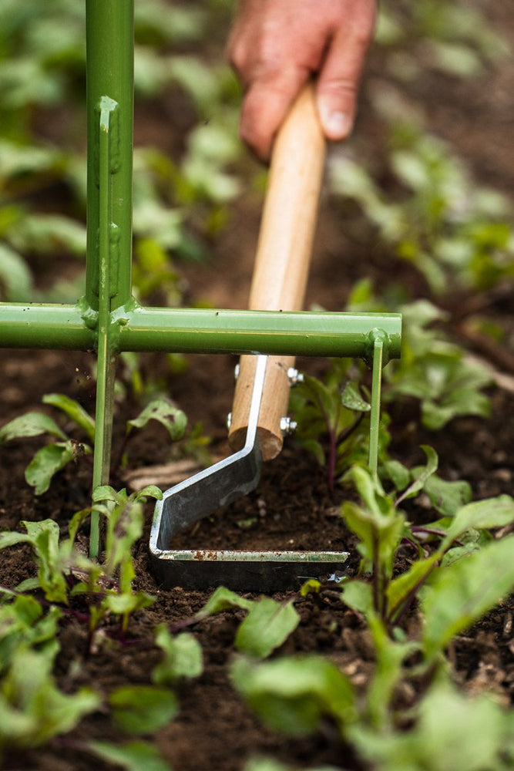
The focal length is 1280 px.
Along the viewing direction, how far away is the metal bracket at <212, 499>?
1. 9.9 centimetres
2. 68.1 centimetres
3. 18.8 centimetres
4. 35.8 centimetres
2. 68.1 centimetres
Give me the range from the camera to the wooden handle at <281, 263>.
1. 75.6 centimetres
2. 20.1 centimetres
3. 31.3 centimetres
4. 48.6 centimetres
1. 75.6 centimetres
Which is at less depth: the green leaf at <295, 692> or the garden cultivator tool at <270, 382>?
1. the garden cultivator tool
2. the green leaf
2. the green leaf
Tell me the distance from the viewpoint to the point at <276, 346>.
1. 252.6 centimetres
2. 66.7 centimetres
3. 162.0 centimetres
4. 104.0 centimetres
2. 66.7 centimetres
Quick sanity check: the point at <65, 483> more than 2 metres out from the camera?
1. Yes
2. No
2. No
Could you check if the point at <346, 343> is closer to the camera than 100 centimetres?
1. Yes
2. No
1. Yes
